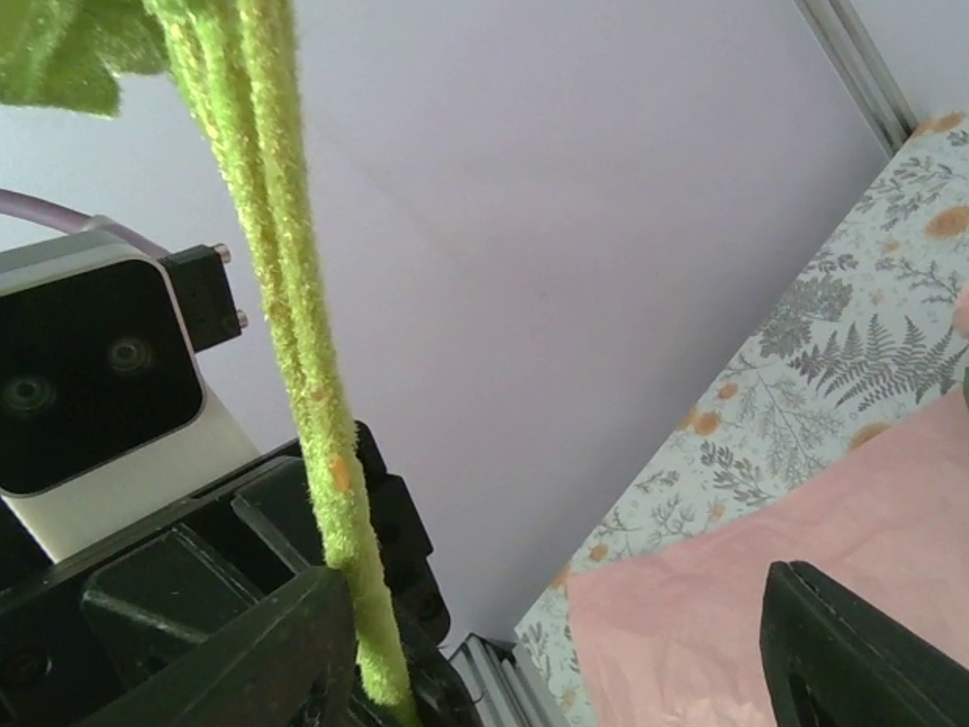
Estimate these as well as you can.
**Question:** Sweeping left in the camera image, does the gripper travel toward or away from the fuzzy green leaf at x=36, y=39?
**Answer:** toward

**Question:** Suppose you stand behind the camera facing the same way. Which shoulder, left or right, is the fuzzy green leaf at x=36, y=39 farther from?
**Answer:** right

